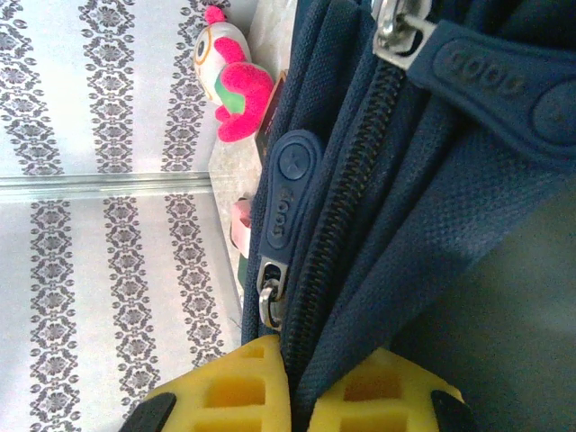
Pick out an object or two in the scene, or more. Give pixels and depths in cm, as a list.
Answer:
- zipper (337, 213): 6.9 cm

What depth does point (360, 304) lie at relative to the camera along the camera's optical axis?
62 mm

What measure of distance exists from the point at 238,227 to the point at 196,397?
0.46 meters

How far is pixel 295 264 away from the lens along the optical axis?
7.7 cm

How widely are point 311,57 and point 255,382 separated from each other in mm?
72

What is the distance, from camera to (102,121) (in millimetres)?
658

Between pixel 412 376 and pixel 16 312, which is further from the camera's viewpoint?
pixel 16 312

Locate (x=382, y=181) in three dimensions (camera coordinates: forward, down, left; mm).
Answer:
(67, -7, -18)

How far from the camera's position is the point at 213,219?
874 mm

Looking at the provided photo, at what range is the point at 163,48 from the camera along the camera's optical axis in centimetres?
56.0

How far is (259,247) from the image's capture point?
85 mm

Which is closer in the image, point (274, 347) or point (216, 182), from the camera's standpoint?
point (274, 347)

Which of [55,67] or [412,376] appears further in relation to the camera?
[55,67]

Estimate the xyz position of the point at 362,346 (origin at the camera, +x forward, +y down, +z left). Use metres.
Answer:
(0.063, 0.022, -0.013)

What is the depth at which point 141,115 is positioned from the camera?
0.67 meters

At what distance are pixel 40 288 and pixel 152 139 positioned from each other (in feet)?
1.18

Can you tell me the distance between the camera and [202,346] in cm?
72.9

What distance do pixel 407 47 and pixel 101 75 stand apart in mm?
641
